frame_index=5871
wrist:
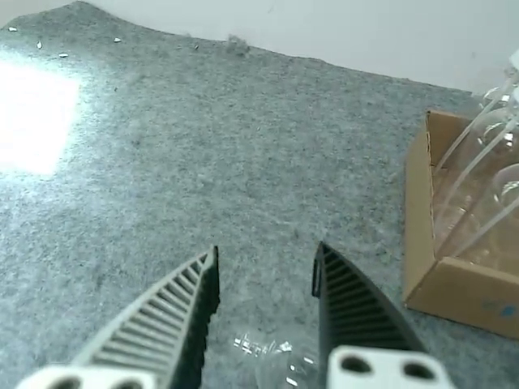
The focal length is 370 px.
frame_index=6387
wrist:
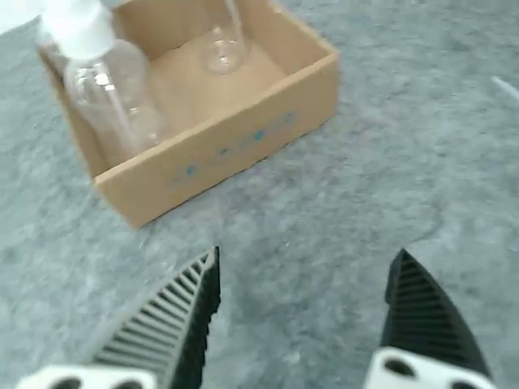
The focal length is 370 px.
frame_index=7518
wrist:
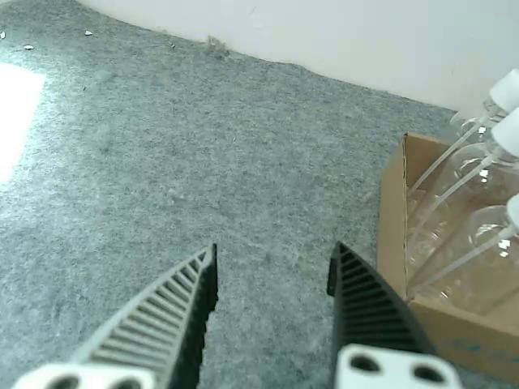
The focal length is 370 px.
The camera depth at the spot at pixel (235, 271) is 266 mm.
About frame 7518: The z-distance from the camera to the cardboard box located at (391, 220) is 282 mm.
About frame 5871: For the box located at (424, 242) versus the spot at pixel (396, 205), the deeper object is the spot at pixel (396, 205).
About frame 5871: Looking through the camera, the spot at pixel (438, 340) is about 199 mm away.
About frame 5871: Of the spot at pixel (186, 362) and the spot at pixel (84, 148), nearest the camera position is the spot at pixel (186, 362).
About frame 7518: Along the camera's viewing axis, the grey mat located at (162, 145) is 333 mm out.
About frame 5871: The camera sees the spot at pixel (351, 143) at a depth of 292 mm.
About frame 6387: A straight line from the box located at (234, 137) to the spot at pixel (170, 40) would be 165 mm long.
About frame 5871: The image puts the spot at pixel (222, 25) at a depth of 383 mm.
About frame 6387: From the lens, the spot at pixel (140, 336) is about 86 mm away.
